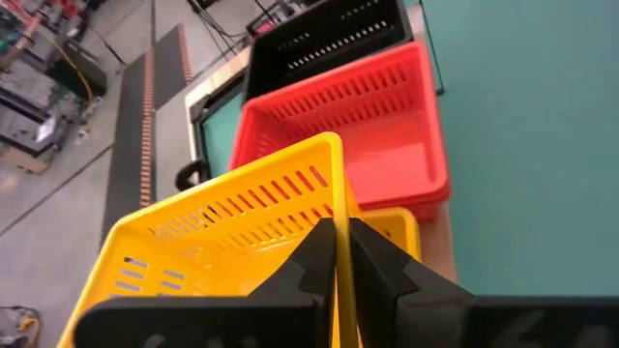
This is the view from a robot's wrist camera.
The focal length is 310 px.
Distance of the point at [532, 76] relative to the point at [201, 51] (cm)? Answer: about 307.2 cm
What's the camera's distance to the point at [210, 217] (cm)? Answer: about 17.9 cm
How far away from the viewer does the point at [201, 51] sit (cm)? Answer: about 295.1 cm
Does the point at [102, 177] lie farther from the camera than the point at [142, 200]? Answer yes or no. Answer: yes
How far away does the point at [449, 142] sit from the point where this was shot (cm)? Answer: about 40.5 cm
